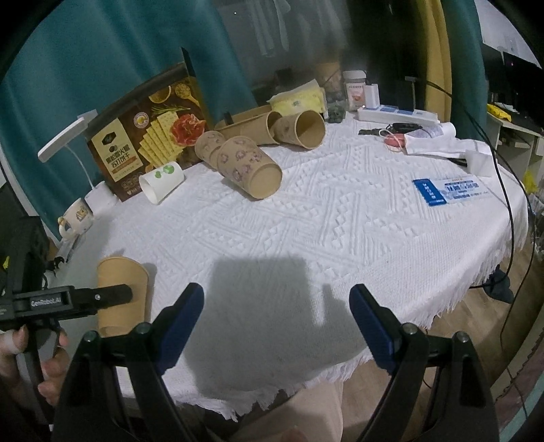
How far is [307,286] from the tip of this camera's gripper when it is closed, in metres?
0.076

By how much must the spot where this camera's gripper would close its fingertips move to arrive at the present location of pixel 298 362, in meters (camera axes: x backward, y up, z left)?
(-0.012, -0.071, -0.018)

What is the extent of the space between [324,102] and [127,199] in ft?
2.121

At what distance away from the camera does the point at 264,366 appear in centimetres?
14.5

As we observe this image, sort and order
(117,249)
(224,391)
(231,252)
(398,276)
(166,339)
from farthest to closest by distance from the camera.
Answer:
(117,249) → (231,252) → (398,276) → (224,391) → (166,339)

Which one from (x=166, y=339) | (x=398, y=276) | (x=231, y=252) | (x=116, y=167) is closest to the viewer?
(x=166, y=339)

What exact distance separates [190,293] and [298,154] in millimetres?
364

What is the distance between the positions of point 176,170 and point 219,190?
0.155 metres

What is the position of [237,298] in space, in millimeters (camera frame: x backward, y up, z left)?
(-209, -73, 38)

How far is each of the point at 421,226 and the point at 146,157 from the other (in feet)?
2.097

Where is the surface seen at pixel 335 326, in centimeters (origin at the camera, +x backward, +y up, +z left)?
(-15.4, -8.2, -5.0)

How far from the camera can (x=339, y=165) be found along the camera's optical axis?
0.332 metres

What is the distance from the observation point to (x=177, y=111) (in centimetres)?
43.7

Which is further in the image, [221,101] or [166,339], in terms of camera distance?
[221,101]

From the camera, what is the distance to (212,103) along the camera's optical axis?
0.539m

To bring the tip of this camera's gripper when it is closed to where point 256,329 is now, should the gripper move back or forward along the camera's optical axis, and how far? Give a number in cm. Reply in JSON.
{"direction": "forward", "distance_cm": 4.5}

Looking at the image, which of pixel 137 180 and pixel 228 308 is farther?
pixel 137 180

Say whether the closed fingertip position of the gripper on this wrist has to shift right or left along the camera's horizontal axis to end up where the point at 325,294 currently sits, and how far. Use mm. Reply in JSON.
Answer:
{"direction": "right", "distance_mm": 46}

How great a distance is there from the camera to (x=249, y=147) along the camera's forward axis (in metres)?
0.305

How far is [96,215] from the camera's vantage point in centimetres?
54.9

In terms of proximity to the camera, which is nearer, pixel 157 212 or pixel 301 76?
pixel 157 212

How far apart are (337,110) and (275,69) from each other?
10.42 inches

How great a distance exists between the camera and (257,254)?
24.6 cm

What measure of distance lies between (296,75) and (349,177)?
0.487 metres

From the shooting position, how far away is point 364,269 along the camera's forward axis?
189 millimetres

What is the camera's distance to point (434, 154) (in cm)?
27.3

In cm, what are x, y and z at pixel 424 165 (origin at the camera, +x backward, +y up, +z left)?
(-27.1, 10.4, -24.9)
